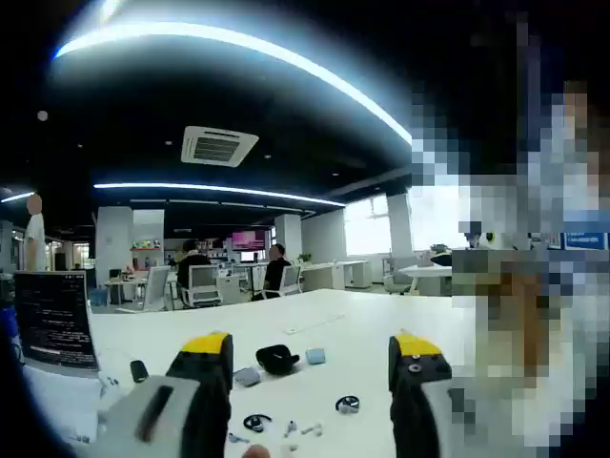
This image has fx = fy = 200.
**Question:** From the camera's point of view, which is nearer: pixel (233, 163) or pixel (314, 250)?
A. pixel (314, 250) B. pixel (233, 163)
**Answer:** B

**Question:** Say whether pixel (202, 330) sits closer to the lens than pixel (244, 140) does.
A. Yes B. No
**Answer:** A

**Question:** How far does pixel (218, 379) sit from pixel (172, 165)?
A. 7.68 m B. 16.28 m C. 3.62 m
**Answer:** C

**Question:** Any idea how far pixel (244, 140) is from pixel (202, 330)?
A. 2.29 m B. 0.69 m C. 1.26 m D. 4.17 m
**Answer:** A

